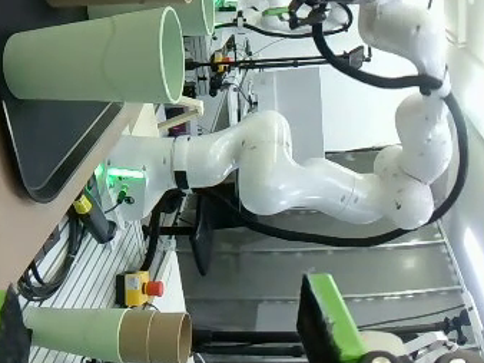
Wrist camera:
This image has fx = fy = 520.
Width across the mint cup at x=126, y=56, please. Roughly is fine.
around 7 centimeters
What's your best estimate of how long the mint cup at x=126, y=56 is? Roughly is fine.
around 17 centimeters
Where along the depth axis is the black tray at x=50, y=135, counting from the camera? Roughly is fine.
around 60 centimeters
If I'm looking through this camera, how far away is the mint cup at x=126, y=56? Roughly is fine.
around 42 centimeters
